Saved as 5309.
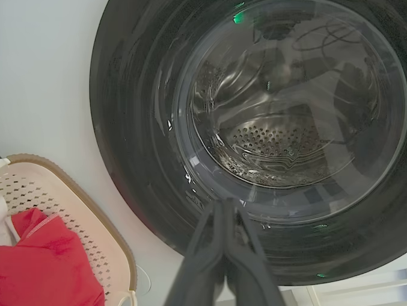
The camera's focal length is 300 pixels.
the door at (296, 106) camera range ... 37cm
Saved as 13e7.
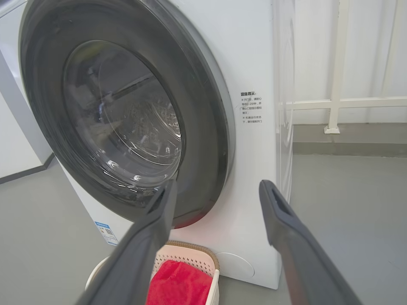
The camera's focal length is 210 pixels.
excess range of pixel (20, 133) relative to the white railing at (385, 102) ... 46cm
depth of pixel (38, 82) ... 40cm
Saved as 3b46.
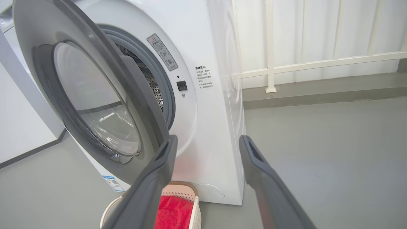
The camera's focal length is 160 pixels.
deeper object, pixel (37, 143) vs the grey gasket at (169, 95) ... pixel (37, 143)
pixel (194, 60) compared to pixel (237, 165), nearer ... pixel (194, 60)
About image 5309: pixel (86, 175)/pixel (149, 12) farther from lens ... pixel (86, 175)
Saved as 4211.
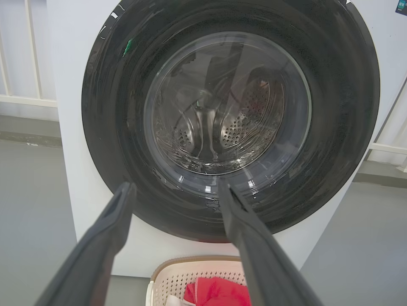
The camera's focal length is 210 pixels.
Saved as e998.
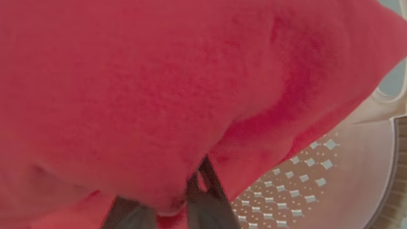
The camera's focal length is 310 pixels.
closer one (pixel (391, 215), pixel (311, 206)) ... pixel (391, 215)
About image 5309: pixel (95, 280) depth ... 48cm
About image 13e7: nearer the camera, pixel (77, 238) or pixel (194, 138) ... pixel (194, 138)
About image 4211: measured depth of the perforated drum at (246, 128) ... 40cm
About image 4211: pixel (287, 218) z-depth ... 40cm
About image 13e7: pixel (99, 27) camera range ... 30cm
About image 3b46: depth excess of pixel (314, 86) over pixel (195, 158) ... 57cm
